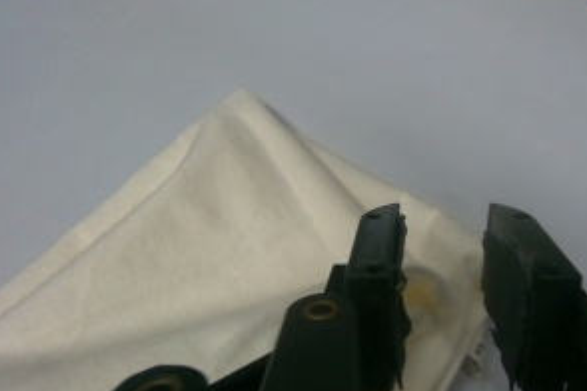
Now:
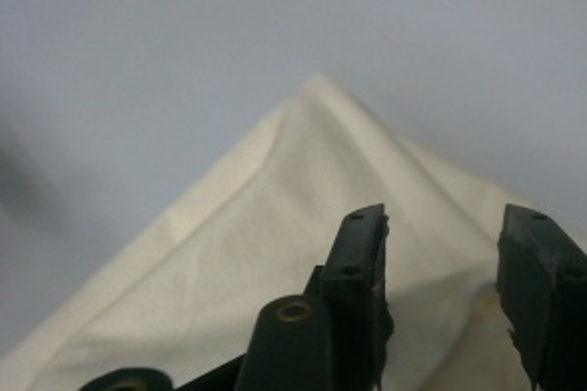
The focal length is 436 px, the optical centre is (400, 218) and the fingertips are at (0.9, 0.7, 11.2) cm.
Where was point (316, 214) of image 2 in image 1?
[221, 225]
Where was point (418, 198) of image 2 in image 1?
[327, 207]
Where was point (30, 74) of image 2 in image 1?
out of view
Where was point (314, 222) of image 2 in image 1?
[219, 233]
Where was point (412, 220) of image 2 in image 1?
[320, 228]
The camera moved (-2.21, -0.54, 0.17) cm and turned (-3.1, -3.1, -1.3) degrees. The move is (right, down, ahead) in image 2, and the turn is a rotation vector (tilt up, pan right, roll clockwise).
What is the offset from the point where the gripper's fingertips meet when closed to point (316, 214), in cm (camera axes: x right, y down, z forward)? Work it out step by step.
In image 1: (221, 225)
Lens distortion: small
Corrected for the turn = (221, 225) rotated by (3.1, 3.1, 1.3) degrees = (248, 198)
Shift in x = 248 - 316 = -68 px
Pixels from centre = 248 - 400 = -152 px
Depth = (focal length × move right - pixels from centre × move ahead) / shift = (436 × (-2.21) - (-152) × 0.17) / (-68) = (-963.56 - (-25.84)) / (-68) = -937.72 / (-68) = 13.8 cm
Right of the camera = (x - centre x) × depth / focal length = (316 - 400) × 13.8 / 436 = -2.7 cm
Down from the camera = (y - centre y) × depth / focal length = (214 - 218) × 13.8 / 436 = -0.1 cm
From the fingertips = (right, down, depth) - fingertips = (-2.7, -0.1, 13.8) - (0.9, 0.7, 11.2) = (-3.6, -0.8, 2.6) cm
Would closing now pinch that exact spot? no
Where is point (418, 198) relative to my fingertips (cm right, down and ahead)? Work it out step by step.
In image 1: (327, 207)
Lens distortion: small
Corrected for the turn = (327, 207) rotated by (3.1, 3.1, 1.3) degrees = (351, 182)
Shift in x = 351 - 418 = -67 px
Pixels from centre = 351 - 400 = -49 px
Depth = (focal length × move right - pixels from centre × move ahead) / shift = (436 × (-2.21) - (-49) × 0.17) / (-67) = (-963.56 - (-8.33)) / (-67) = -955.23 / (-67) = 14.3 cm
Right of the camera = (x - centre x) × depth / focal length = (418 - 400) × 14.3 / 436 = 0.6 cm
Down from the camera = (y - centre y) × depth / focal length = (198 - 218) × 14.3 / 436 = -0.7 cm
From the fingertips = (right, down, depth) - fingertips = (0.6, -0.7, 14.3) - (0.9, 0.7, 11.2) = (-0.3, -1.4, 3.1) cm
Would closing now pinch that exact spot? no
